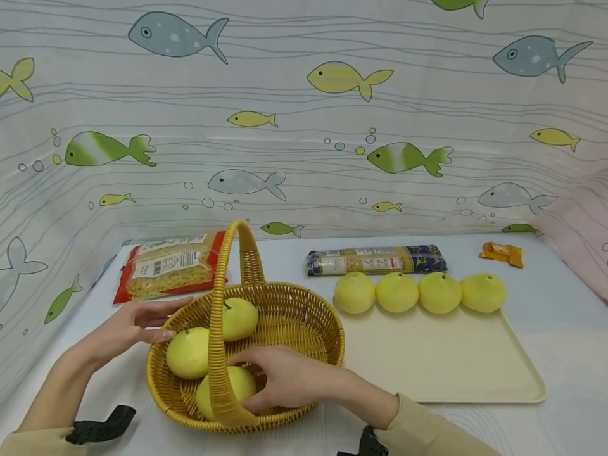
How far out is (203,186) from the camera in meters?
0.642

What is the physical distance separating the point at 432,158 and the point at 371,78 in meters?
0.215

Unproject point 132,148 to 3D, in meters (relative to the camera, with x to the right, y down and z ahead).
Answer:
(-0.328, -0.170, 0.577)

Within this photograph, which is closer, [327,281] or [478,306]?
[478,306]

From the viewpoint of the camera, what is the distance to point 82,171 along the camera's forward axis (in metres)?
0.551

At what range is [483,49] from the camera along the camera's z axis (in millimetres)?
500

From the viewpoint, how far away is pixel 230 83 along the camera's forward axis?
1.698 ft

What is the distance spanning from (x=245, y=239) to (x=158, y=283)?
0.265m

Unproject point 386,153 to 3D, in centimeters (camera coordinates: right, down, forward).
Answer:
(16.6, -16.6, 59.5)

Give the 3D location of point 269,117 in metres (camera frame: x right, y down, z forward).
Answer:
(-0.064, -0.230, 0.558)

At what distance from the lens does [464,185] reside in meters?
0.628

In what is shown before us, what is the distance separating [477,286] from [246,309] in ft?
1.273

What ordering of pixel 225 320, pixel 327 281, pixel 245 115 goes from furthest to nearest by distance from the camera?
pixel 327 281 > pixel 245 115 > pixel 225 320

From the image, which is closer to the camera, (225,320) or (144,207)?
(225,320)

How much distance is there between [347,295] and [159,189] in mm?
460

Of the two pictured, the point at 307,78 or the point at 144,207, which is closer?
the point at 307,78

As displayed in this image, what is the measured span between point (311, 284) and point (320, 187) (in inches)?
9.13

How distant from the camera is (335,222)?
2.272 feet

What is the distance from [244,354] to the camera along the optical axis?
384 mm

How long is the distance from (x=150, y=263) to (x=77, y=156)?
251 mm

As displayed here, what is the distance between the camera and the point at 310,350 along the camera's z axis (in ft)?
1.575

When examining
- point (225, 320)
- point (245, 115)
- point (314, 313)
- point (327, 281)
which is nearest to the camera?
point (225, 320)

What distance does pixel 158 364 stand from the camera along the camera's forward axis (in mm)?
418
